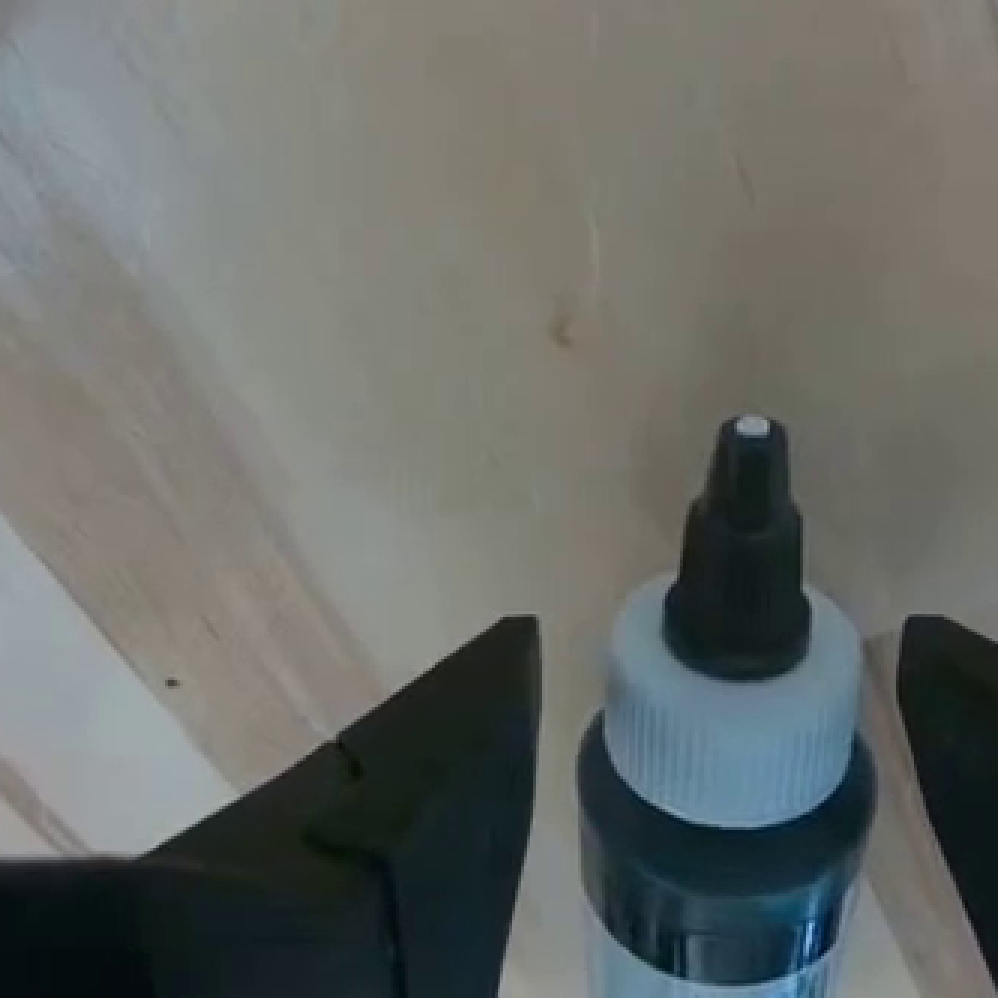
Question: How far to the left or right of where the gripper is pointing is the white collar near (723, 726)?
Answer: 0.002 m left

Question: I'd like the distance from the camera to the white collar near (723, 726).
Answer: 0.087 m

